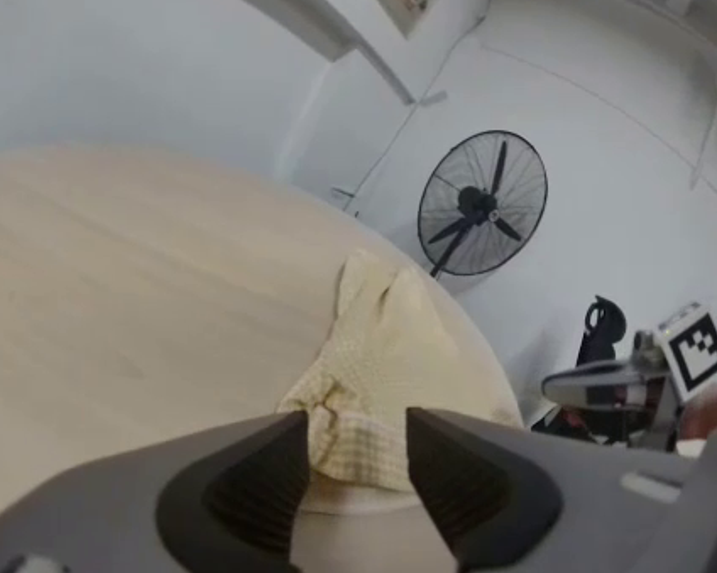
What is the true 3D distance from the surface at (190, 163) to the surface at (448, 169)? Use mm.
935 mm

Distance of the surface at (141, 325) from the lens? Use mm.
159 mm

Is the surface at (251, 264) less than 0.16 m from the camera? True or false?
False

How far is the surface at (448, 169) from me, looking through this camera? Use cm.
99.0 cm

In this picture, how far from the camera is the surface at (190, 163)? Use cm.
50.0 cm

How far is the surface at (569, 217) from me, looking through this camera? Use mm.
1205 mm

